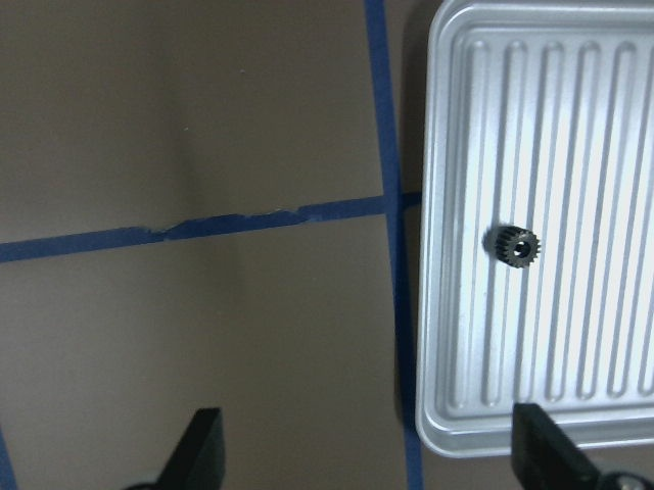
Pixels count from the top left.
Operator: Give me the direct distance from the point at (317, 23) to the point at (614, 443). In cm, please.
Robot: around 30.1cm
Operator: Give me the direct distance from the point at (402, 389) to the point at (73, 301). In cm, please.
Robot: around 19.1cm
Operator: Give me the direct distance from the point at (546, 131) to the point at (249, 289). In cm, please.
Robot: around 18.1cm
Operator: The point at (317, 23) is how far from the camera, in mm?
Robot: around 235mm
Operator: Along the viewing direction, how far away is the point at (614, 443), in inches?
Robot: around 11.5in
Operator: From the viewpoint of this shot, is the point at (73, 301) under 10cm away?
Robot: no
